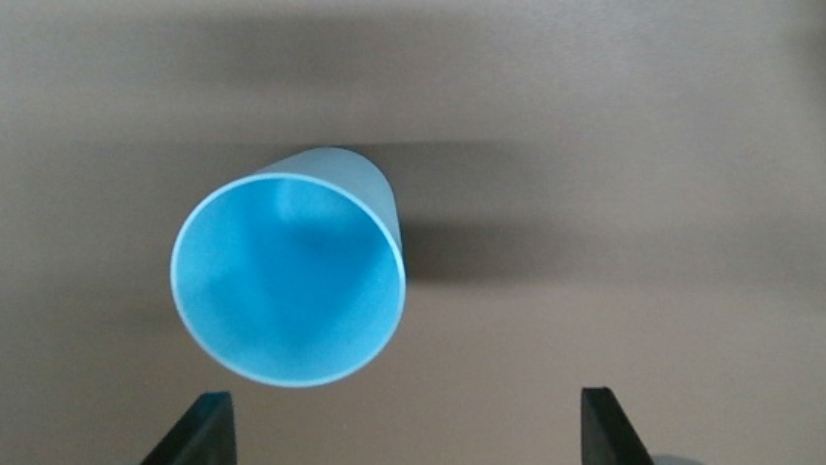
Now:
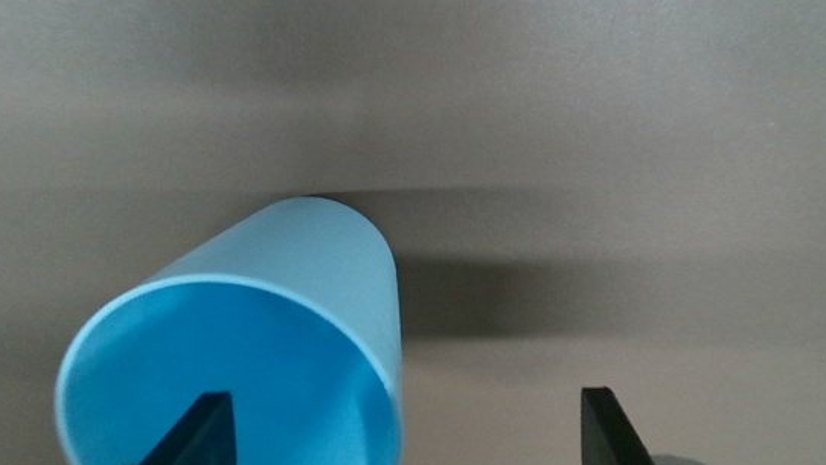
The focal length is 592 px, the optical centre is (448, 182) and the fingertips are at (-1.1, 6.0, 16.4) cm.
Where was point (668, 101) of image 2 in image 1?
[597, 77]
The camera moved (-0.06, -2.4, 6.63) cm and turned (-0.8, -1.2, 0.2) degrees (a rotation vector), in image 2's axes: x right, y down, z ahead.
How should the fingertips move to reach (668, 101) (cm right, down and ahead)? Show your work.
Same point in image 1: (597, 77)
Lens distortion: small
Without the rotation = (597, 77) rotated by (0.8, 1.2, -0.2) degrees = (610, 67)
Disparity in x = 610 - 668 = -58 px
Pixels from centre = 610 - 448 = 162 px
Depth = (focal length · move right - pixels from centre · move ahead) / disparity = (592 · (-0.06) - 162 · 6.63) / (-58) = (-35.52 - 1074.06) / (-58) = -1109.58 / (-58) = 19.1 cm
Right of the camera = (x - centre x) · depth / focal length = (668 - 448) · 19.1 / 592 = 7.1 cm
Down from the camera = (y - centre y) · depth / focal length = (101 - 182) · 19.1 / 592 = -2.6 cm
From the fingertips = (right, down, depth) - fingertips = (7.1, -2.6, 19.1) - (-1.1, 6.0, 16.4) = (8.2, -8.6, 2.7) cm
Between the fingers? no
